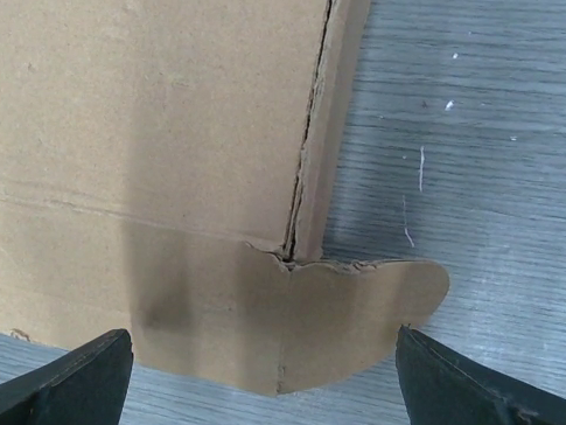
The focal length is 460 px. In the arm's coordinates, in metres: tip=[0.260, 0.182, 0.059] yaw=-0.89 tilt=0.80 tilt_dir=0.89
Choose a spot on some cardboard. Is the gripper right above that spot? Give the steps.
Cardboard: at (120, 159)
Going straight down, the gripper lands at: (258, 337)
Error right in the image: about -0.037 m
Error up in the image: about 0.056 m
Image right, in the arm's axes = (cos(yaw), sin(yaw)) = (cos(-0.89), sin(-0.89)) = (0.629, -0.777)
Image up, in the arm's axes = (-sin(yaw), cos(yaw)) = (0.777, 0.629)
Move = error right * image right + error up * image up = -0.037 * (0.629, -0.777) + 0.056 * (0.777, 0.629) = (0.020, 0.064) m
Target = tip + move = (0.260, 0.182) + (0.020, 0.064) = (0.280, 0.246) m
Distance to move = sqrt(0.020^2 + 0.064^2) = 0.067 m
Lined up (within 0.02 m)? 0.067 >= 0.02, so no
